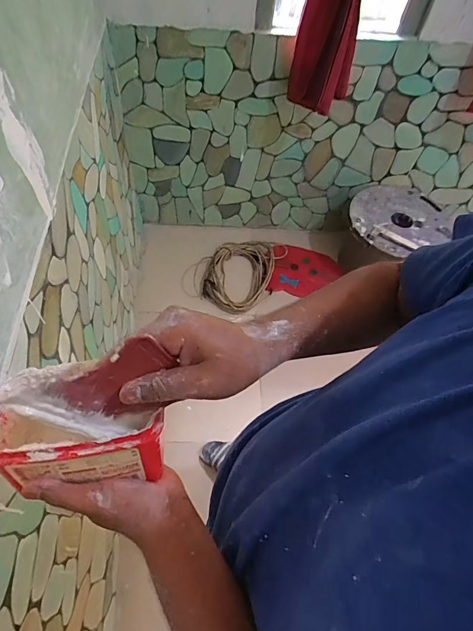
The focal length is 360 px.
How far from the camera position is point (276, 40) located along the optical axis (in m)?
1.25

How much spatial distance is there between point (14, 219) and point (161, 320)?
42.3 cm

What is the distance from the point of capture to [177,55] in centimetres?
126.4

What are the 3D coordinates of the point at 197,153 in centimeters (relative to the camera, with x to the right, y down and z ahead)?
(-18.5, -75.9, 165.7)

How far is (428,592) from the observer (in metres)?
0.17

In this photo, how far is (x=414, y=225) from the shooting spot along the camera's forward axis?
1.81 metres

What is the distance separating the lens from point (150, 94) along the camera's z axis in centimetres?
138.2

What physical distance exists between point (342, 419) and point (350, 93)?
1.64 meters

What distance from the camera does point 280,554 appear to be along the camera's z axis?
29.3 centimetres

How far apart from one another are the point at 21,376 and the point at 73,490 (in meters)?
0.12

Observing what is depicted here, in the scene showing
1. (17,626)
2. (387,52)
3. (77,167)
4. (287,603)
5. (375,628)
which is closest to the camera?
(375,628)

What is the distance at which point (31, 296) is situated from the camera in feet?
1.93

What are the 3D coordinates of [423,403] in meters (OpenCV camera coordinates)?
(0.111, 0.052, 0.222)

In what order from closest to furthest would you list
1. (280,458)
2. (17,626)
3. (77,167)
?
(280,458) → (17,626) → (77,167)

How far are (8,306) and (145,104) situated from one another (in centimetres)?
122.9

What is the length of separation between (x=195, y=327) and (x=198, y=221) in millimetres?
1857

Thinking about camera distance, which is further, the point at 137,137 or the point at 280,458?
the point at 137,137

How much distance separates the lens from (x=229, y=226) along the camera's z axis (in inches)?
82.80

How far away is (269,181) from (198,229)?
48.9 centimetres

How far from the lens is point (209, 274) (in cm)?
183.8

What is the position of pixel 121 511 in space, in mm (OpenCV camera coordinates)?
(-99, 166, 307)

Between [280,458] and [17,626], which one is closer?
[280,458]

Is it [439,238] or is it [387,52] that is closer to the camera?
[387,52]
